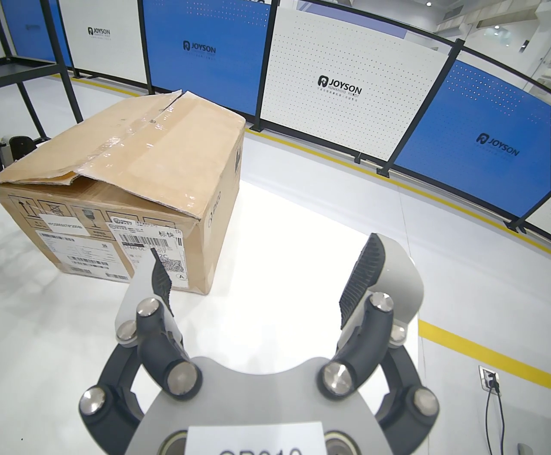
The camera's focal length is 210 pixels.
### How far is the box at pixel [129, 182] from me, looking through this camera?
roughly 0.7 feet

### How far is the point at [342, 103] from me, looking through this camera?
roughly 6.6 feet

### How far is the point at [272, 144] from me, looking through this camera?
roughly 7.0 feet

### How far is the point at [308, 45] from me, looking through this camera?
roughly 5.9 feet

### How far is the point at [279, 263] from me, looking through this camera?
roughly 1.3 feet

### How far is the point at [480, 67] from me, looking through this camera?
roughly 4.9 feet

